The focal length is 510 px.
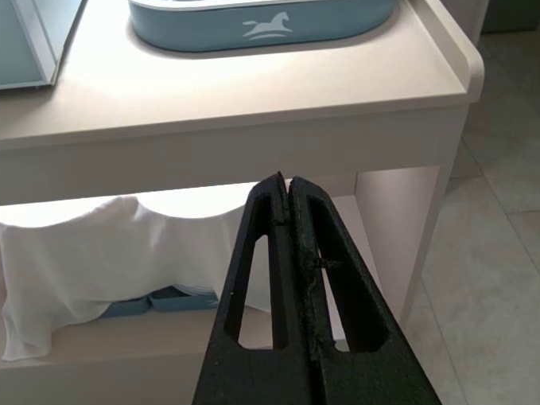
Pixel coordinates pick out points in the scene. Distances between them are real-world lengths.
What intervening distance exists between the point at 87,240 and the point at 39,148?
29.9 cm

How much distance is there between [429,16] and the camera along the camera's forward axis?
1.954 feet

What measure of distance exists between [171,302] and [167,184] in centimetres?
39.3

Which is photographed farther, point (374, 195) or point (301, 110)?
point (374, 195)

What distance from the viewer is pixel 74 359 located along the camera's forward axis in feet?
2.855

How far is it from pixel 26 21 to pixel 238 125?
233 mm

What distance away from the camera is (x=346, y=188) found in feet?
3.599

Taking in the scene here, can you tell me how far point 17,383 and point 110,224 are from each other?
37.1 centimetres

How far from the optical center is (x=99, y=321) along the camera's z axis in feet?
2.986

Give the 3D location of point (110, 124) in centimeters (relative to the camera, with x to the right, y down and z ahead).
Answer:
(-16.3, -7.8, 51.8)

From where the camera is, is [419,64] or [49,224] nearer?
[419,64]

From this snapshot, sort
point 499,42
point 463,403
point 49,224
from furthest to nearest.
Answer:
point 499,42, point 463,403, point 49,224

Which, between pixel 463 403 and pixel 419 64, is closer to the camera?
pixel 419 64

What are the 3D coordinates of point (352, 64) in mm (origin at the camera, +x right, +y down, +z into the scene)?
(88, -150, 574)

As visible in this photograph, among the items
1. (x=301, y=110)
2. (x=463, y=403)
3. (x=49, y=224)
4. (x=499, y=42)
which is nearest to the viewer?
(x=301, y=110)

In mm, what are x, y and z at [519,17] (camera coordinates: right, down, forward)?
(1016, -757, 2193)

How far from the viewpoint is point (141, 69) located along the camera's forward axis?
58.4cm

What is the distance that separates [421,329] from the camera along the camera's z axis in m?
1.299

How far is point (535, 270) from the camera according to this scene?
1408mm

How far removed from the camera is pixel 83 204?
78.7 centimetres

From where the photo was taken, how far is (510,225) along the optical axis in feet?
4.950

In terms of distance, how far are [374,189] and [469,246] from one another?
672 mm

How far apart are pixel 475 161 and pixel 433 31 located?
119.4 centimetres
